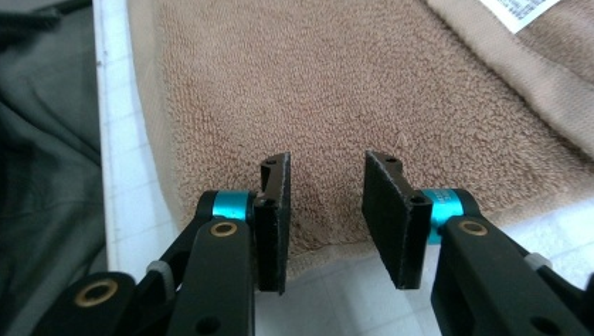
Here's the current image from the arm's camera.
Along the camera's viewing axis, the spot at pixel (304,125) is 115 mm out.
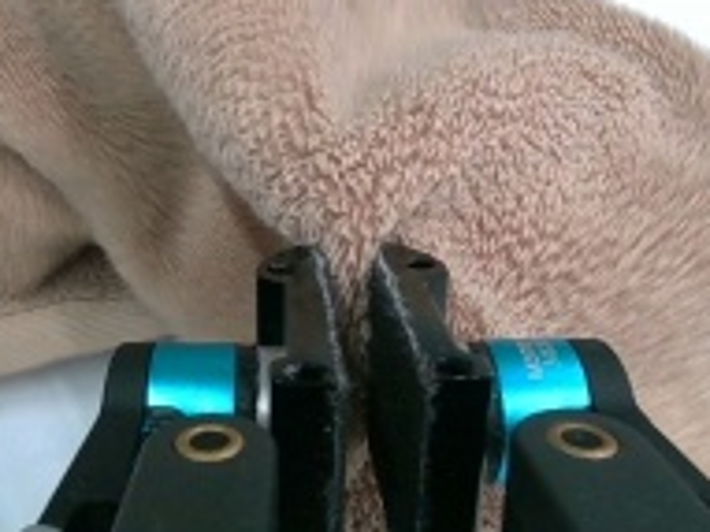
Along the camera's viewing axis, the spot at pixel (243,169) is 127 mm out.
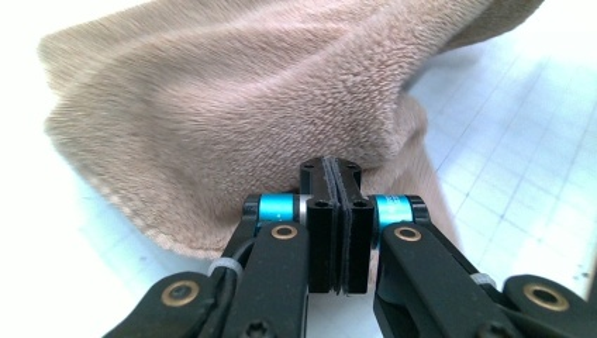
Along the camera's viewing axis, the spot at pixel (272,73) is 170 mm out.
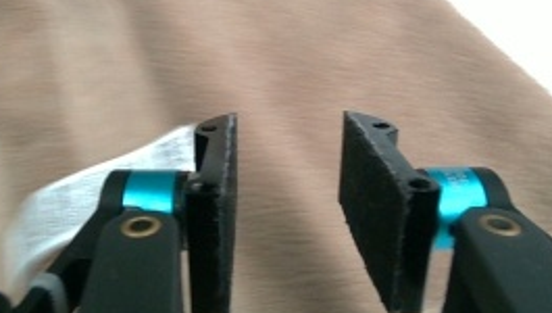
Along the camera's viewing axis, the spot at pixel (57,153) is 195 mm out.
